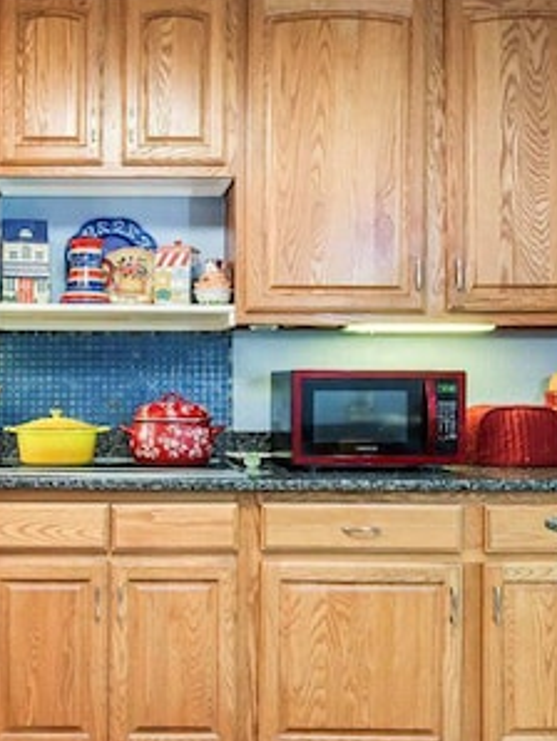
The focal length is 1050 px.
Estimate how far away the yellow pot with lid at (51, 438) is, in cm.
309.2
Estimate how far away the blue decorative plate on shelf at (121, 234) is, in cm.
328.1
